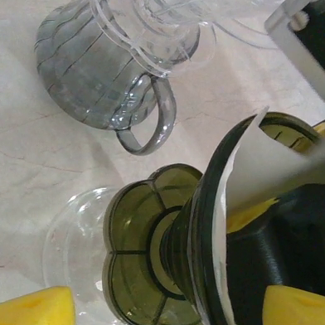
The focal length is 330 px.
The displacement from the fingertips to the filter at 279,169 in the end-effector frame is 4.0 centimetres right, 2.5 centimetres up and 3.8 centimetres forward.
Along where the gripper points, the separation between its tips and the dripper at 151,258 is 6.2 centimetres.
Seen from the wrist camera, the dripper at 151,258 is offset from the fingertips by 0.8 centimetres left.
